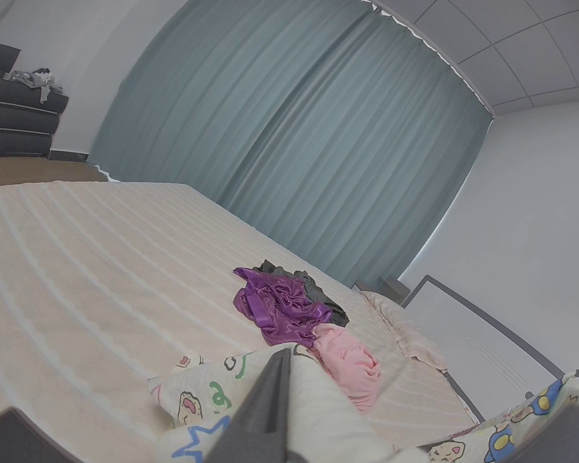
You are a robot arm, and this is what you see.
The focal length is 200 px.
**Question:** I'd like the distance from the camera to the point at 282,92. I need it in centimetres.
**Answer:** 145.5 centimetres

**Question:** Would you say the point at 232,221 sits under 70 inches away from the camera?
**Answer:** yep

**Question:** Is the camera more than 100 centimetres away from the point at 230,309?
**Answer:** nope

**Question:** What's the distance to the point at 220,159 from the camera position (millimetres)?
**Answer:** 1552 millimetres

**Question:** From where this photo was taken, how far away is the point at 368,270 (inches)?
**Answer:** 70.8 inches

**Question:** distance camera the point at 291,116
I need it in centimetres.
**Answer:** 148.8 centimetres

